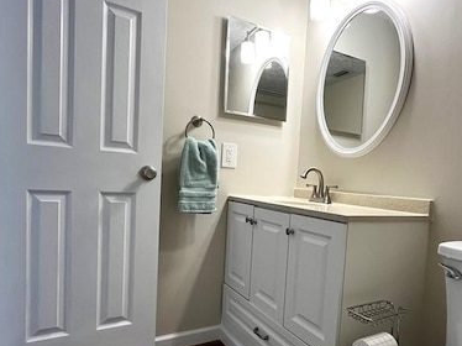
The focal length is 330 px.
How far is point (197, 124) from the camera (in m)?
1.67
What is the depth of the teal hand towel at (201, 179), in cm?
159.2
